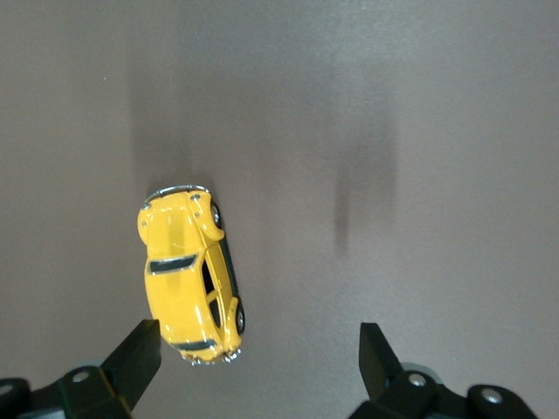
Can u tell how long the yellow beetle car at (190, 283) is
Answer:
close to 11.1 cm
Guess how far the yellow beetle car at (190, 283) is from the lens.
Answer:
Approximately 18.3 cm.
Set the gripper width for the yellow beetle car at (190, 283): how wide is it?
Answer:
It measures about 5.2 cm.
